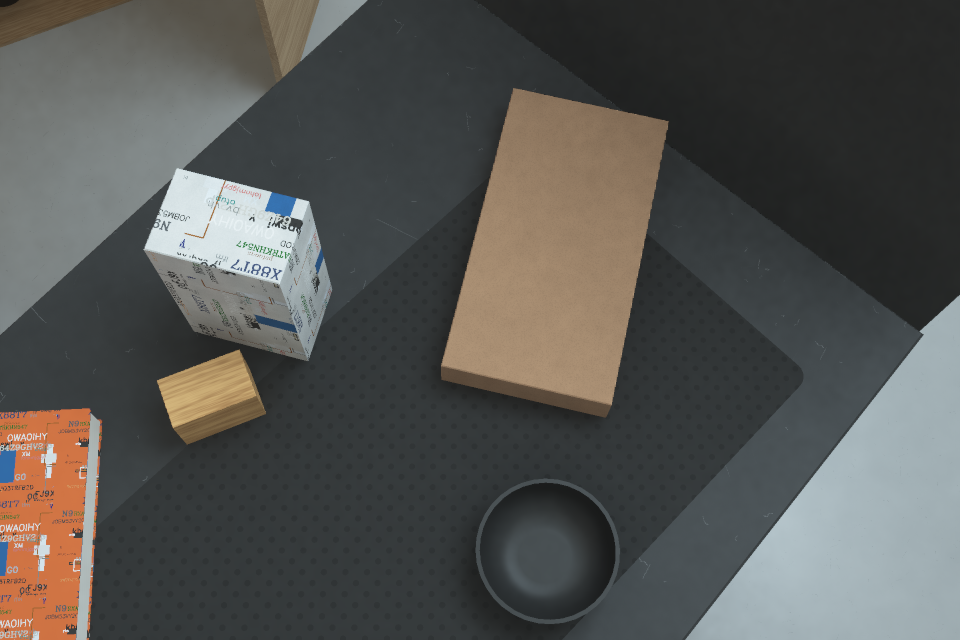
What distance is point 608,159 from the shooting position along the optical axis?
934 millimetres

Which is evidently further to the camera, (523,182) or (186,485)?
(523,182)

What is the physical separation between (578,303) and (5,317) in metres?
1.32

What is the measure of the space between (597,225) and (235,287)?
29.4 cm

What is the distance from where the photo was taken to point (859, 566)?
178.6cm

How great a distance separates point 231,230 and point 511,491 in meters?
0.27

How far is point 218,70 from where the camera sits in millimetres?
2074

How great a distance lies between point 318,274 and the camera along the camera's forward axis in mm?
862

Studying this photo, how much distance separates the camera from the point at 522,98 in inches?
37.48

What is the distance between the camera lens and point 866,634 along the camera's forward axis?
1750 millimetres

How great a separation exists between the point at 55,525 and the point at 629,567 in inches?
16.41

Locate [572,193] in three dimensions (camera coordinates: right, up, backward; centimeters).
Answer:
(7.4, 10.1, -92.2)

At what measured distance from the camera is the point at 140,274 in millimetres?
928

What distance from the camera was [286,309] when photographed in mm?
800

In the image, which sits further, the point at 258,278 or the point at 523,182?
the point at 523,182

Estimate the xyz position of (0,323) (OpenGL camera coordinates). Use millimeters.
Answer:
(-788, -6, -1896)

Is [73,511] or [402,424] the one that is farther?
[402,424]
